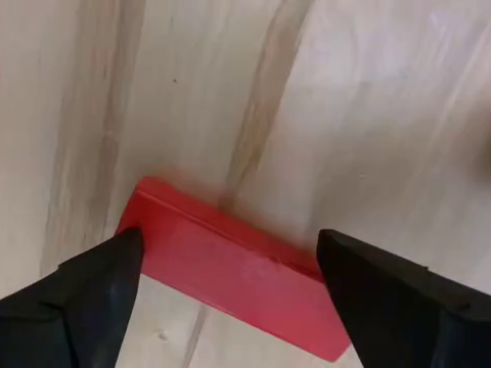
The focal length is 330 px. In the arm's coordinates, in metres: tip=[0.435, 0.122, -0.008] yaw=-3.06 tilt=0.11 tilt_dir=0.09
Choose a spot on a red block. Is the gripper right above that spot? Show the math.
Red block: at (213, 257)
Going straight down, the gripper lands at: (234, 242)
Error right in the picture ≈ -0.006 m
Error up in the picture ≈ 0.001 m
Picture right, in the arm's axes = (cos(yaw), sin(yaw)) = (cos(-3.06), sin(-3.06)) = (-0.997, -0.082)
Picture up, in the arm's axes = (-sin(yaw), cos(yaw)) = (0.082, -0.997)
Move = error right · picture right + error up · picture up = -0.006 · (-0.997, -0.082) + 0.001 · (0.082, -0.997) = (0.006, -0.001) m
Goal = tip + move = (0.435, 0.122) + (0.006, -0.001) = (0.441, 0.121) m
Length of the move = √(0.006² + (-0.001)²) = 0.006 m
Lined up (within 0.02 m)? 0.006 < 0.02, so yes
